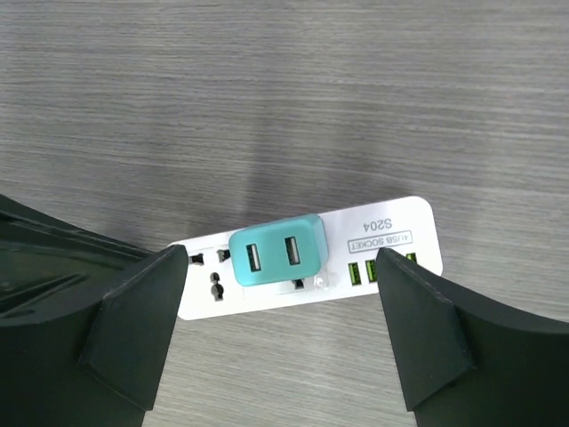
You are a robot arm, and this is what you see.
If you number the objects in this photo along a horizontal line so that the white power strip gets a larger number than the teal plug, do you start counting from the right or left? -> left
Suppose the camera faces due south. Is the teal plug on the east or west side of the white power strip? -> east
